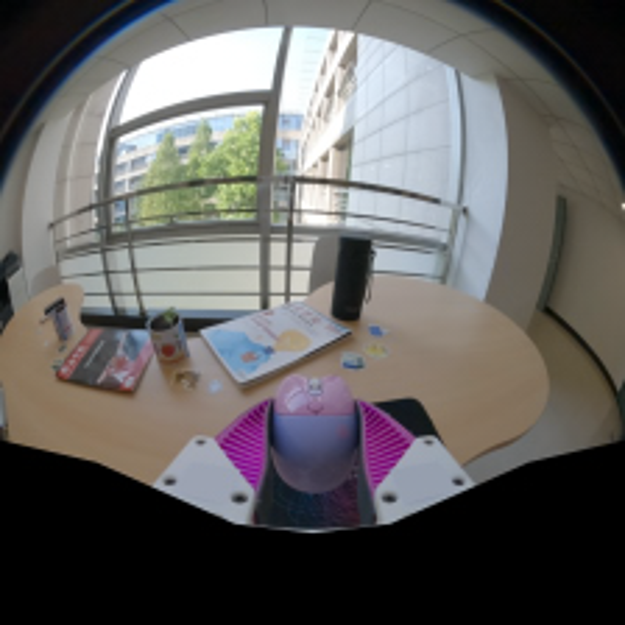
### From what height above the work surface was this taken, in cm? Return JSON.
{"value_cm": 31}

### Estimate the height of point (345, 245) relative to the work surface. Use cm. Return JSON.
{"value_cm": 19}

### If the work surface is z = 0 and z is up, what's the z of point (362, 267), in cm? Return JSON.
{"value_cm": 14}

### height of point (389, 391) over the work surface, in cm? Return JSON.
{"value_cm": 0}

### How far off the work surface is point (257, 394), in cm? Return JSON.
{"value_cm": 0}

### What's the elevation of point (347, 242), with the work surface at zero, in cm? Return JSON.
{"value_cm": 19}

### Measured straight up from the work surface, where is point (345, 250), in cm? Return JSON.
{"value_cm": 18}

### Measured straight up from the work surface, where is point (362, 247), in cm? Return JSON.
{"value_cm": 19}

